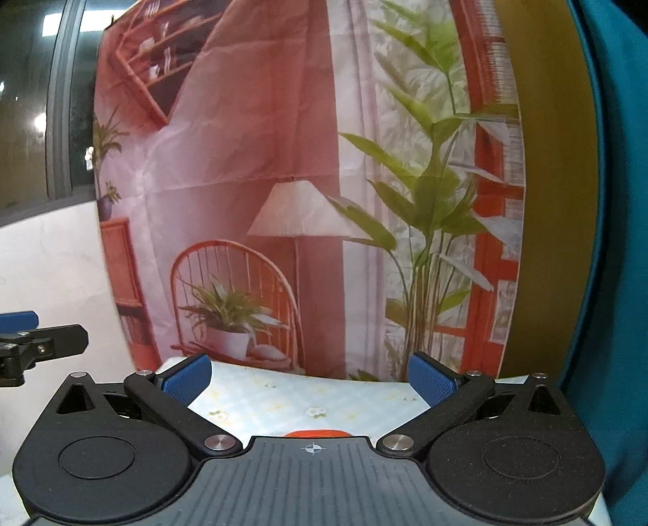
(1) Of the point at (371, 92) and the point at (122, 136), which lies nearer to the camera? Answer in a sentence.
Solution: Out of the point at (371, 92) and the point at (122, 136), closest to the camera is the point at (371, 92).
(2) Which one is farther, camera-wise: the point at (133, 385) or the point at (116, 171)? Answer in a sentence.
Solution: Of the point at (133, 385) and the point at (116, 171), the one sitting further away is the point at (116, 171).
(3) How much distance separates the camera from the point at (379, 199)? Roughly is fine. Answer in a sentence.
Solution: Looking through the camera, the point at (379, 199) is about 57 cm away.
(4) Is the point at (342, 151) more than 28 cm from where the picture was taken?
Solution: Yes
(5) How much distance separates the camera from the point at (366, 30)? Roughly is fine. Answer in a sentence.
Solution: From where the picture was taken, the point at (366, 30) is about 45 cm away.
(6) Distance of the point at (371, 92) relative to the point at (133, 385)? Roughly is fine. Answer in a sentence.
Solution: The segment joining the point at (133, 385) and the point at (371, 92) has a length of 61 cm.
